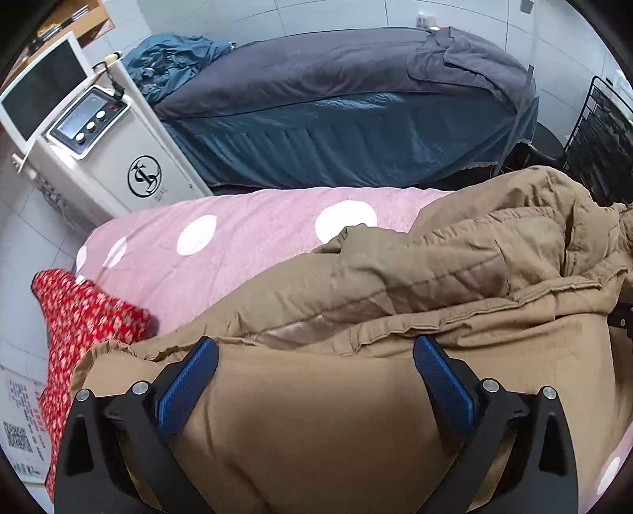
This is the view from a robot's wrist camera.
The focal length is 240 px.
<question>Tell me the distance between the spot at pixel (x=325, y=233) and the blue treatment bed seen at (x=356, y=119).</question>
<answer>58 centimetres</answer>
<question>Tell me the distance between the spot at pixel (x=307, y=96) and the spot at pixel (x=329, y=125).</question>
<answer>13 centimetres</answer>
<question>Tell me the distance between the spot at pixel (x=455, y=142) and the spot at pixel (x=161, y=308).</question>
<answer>82 centimetres</answer>
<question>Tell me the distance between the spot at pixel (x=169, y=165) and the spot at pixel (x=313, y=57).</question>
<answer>62 centimetres</answer>
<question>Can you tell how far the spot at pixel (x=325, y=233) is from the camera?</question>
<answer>27 centimetres</answer>
